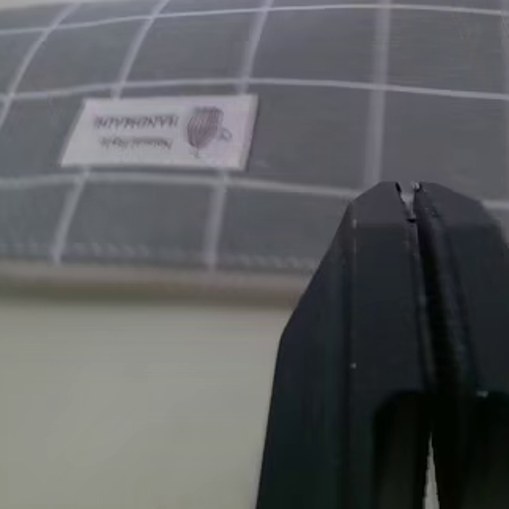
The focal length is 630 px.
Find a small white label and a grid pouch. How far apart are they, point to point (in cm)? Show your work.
Small white label: at (159, 131), depth ≈ 17.6 cm
Grid pouch: at (238, 134), depth ≈ 17.4 cm
Gap across the image ≈ 2.3 cm
Depth gap = 17.6 - 17.4 = 0.2 cm
Distance = √(gap across the image² + depth gap²) = √(2.3² + 0.2²) = 2.3 cm
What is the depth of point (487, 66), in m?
0.19
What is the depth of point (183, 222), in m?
0.16
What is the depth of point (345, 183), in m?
0.16
